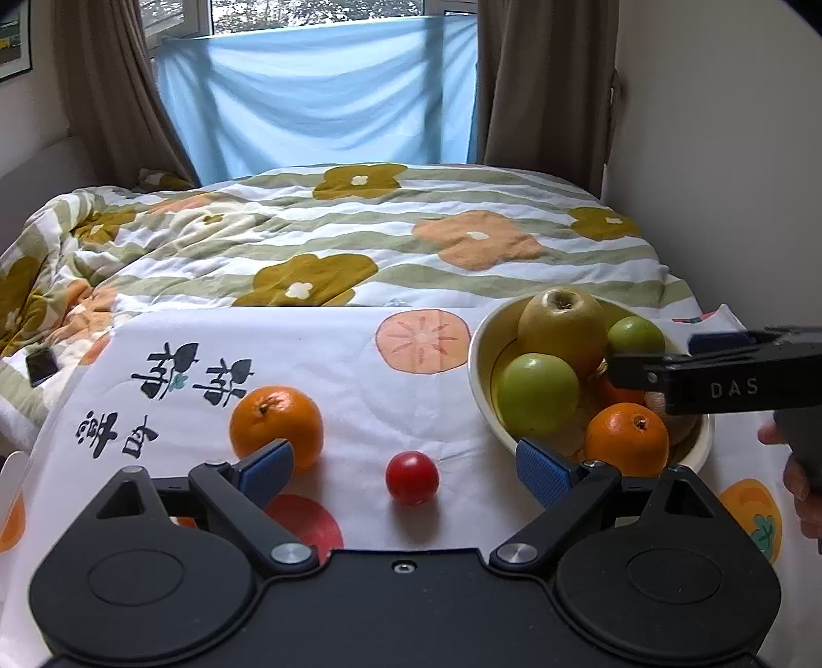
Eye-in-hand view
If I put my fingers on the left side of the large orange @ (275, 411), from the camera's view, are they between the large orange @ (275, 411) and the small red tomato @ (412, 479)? No
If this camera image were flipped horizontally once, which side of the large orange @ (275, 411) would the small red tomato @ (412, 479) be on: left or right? Left
